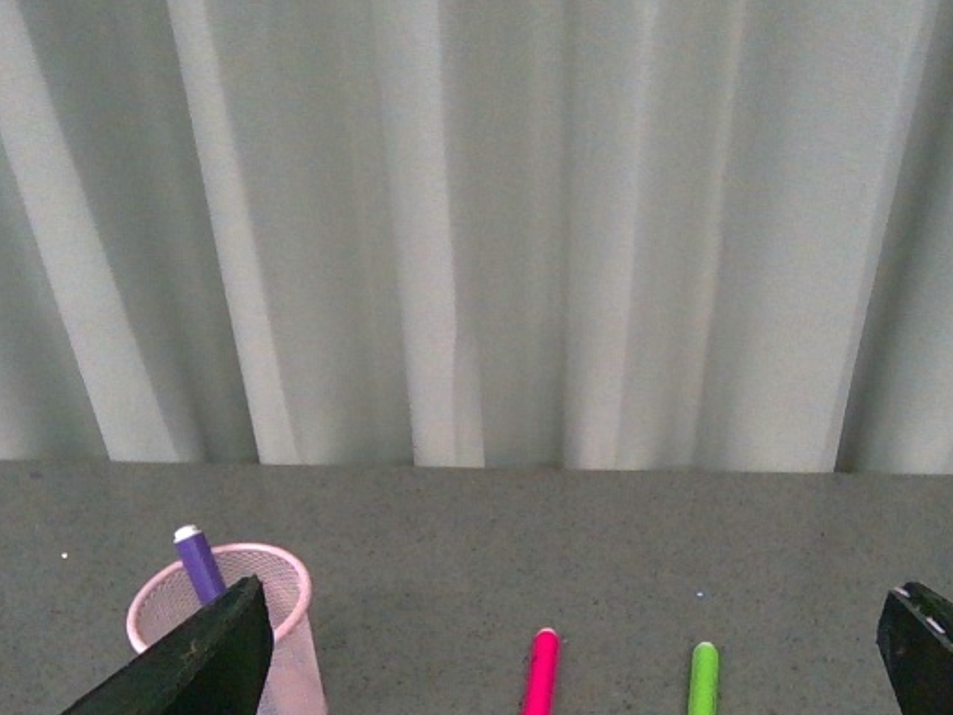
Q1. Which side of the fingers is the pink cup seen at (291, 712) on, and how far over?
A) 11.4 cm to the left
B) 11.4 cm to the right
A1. A) 11.4 cm to the left

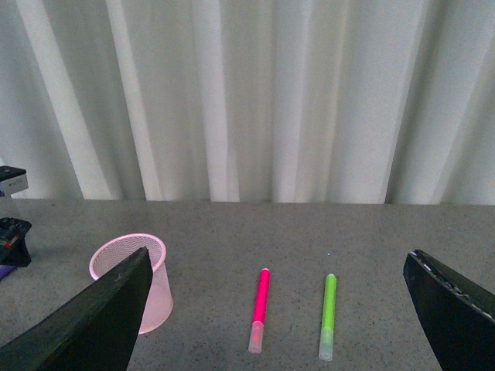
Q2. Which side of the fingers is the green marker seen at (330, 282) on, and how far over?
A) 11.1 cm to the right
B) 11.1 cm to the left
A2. A) 11.1 cm to the right

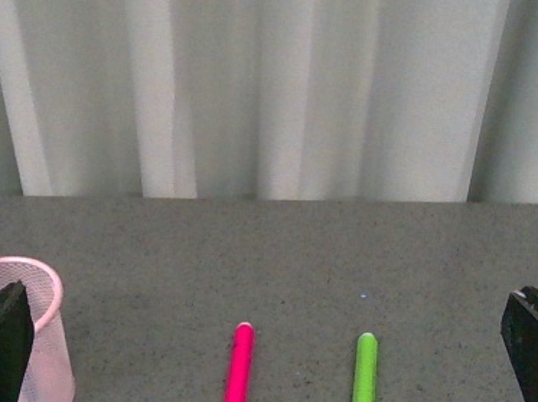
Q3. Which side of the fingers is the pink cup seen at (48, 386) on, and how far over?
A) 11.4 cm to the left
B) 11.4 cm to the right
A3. A) 11.4 cm to the left

